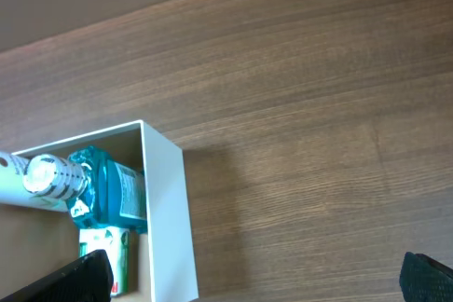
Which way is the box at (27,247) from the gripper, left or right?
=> Left
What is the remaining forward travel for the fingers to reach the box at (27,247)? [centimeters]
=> 19.8 cm
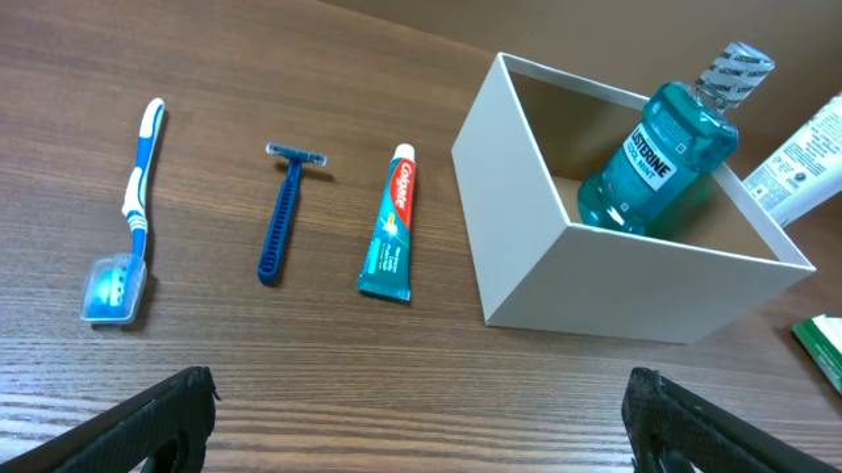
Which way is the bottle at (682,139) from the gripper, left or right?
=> Right
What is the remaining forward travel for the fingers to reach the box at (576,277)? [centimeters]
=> 14.3 cm
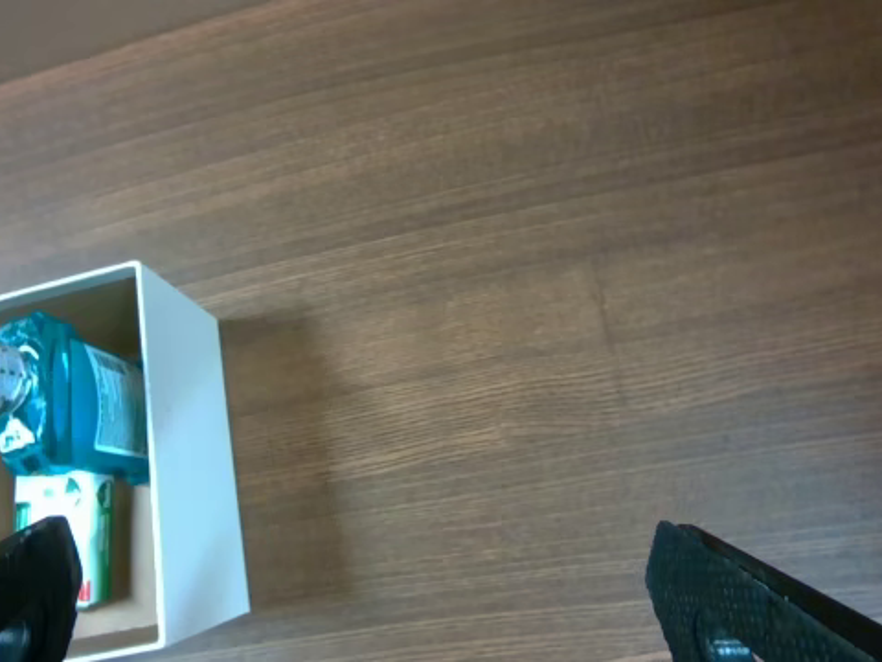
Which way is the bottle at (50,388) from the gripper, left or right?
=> Left
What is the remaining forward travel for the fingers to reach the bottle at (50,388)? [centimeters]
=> 15.5 cm
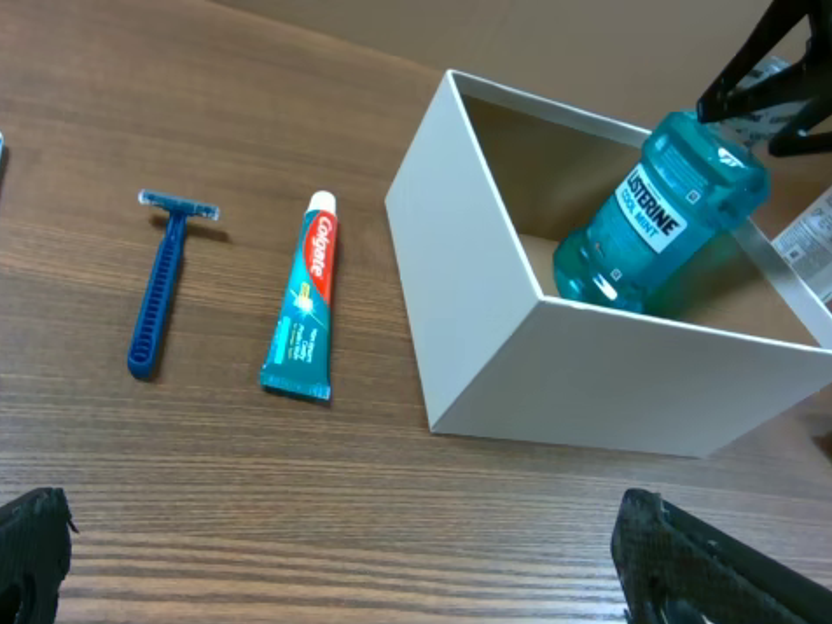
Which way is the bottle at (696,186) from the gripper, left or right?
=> Right
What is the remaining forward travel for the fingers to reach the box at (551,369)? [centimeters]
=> 14.3 cm
